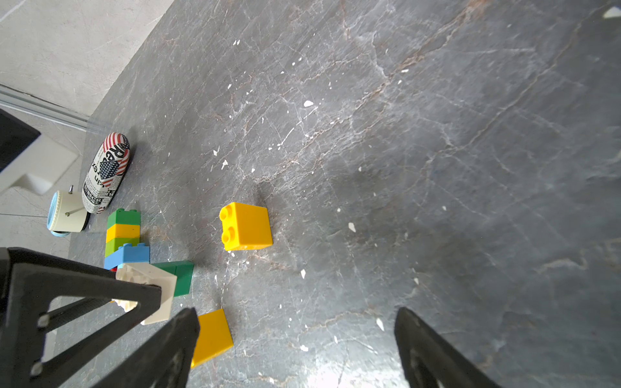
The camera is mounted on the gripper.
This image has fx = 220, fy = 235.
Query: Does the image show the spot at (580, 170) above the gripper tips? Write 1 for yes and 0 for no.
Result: 1.
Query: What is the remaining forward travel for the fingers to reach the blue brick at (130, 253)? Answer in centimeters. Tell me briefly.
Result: About 15.6 cm, forward only.
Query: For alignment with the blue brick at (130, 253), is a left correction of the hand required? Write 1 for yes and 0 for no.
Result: 1
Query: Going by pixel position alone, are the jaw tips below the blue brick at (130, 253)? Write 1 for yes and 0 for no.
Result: 1.
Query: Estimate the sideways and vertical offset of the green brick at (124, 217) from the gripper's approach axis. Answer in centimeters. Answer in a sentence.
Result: Move the gripper 25.7 cm to the left and 8.2 cm down.
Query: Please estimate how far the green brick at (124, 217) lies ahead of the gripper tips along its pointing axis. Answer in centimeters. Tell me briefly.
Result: Roughly 20.5 cm ahead of the tips.
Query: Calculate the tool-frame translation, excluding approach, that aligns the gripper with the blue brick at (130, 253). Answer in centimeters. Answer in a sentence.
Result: In the gripper's frame, pointing the fingers straight at the blue brick at (130, 253) calls for a shift of 22.1 cm to the left and 10.3 cm down.
